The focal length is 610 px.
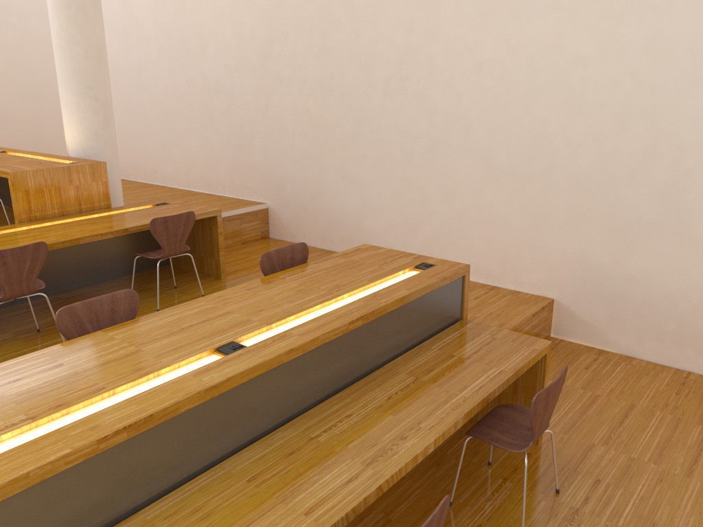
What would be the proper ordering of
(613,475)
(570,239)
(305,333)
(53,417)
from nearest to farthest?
1. (53,417)
2. (305,333)
3. (613,475)
4. (570,239)

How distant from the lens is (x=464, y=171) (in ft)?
16.2

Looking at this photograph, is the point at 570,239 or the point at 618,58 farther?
the point at 570,239

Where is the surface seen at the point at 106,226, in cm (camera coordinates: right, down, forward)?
(-177, -27, 442)

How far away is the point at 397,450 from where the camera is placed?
226cm

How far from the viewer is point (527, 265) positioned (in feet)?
15.7

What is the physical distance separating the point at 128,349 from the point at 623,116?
11.4 ft

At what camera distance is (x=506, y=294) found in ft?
15.7

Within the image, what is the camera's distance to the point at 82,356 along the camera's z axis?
232 centimetres

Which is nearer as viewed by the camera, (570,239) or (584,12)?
(584,12)

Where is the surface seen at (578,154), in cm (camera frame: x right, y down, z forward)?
(162, -78, 434)

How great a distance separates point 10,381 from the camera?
6.97 feet

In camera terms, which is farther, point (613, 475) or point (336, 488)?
point (613, 475)

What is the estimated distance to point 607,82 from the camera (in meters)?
4.11

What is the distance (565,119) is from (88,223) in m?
3.56

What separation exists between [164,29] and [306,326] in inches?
219

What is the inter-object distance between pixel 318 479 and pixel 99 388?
0.81m

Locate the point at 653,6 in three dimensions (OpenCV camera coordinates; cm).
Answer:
(190, -162, 384)

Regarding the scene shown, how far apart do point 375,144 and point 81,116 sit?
8.42ft

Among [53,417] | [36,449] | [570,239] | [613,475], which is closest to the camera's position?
[36,449]

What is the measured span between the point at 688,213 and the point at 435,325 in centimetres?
199

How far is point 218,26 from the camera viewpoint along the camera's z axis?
6.36 m

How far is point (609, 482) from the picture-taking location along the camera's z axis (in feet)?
9.94
